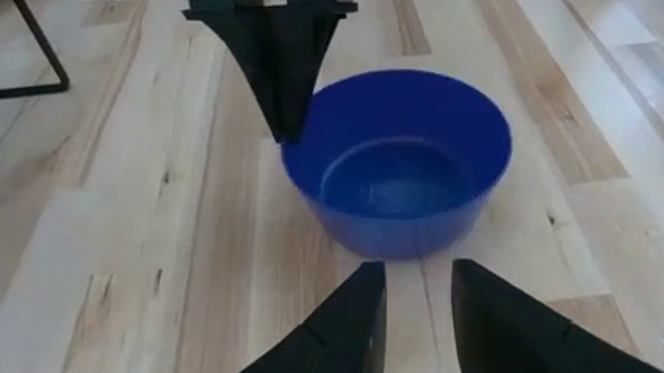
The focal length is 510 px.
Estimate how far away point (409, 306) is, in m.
0.25
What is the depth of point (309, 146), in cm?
29.1
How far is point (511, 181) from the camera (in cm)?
30.1
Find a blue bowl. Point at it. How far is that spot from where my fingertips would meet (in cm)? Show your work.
Where the fingertips would meet: pixel (423, 286), depth ≈ 11.0 cm
Blue bowl: pixel (395, 162), depth ≈ 30.7 cm
Ahead = object depth - fingertip depth = 30.7 - 11.0 = 19.7 cm
Right of the fingertips ≈ 0.1 cm
Down from the fingertips ≈ -4.1 cm
Straight-line distance = sqrt(ahead^2 + right^2 + down^2) = sqrt(19.7^2 + 0.1^2 + (-4.1)^2) = 20.1 cm
